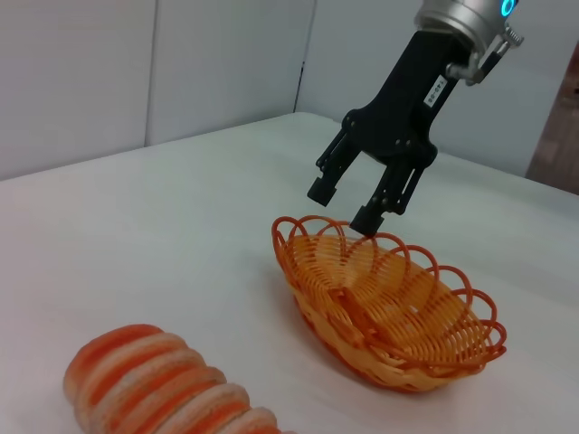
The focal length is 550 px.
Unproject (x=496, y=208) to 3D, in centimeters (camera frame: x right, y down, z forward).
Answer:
(25.5, -1.3, 66.4)

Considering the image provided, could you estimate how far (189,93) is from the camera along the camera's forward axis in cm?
65.4

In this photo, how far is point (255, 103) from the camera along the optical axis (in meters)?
0.798

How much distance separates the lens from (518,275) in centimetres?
51.3

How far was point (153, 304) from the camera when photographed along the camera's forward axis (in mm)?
366

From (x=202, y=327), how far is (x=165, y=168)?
0.863 ft

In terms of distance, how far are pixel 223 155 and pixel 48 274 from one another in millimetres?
310

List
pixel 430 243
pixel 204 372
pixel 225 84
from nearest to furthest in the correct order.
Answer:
pixel 204 372 → pixel 430 243 → pixel 225 84

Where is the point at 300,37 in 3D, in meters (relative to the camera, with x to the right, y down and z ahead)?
(0.027, -0.278, 0.845)

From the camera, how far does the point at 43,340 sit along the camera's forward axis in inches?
12.49

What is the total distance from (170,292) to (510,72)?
60.8 cm

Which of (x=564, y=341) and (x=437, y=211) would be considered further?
(x=437, y=211)

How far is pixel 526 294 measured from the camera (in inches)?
19.01

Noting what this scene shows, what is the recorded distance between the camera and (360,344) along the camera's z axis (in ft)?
1.048

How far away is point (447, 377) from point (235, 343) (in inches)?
5.05

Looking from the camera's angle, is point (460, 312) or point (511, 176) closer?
point (460, 312)

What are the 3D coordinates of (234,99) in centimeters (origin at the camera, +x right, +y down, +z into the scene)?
(-6.6, -16.2, 74.6)

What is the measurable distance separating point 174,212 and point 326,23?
50.3cm

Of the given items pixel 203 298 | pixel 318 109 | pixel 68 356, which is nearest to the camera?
pixel 68 356

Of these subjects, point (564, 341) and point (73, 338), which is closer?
point (73, 338)

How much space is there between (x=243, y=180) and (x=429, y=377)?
327 millimetres

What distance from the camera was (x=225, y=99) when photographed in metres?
0.726

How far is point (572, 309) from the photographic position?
0.476 metres
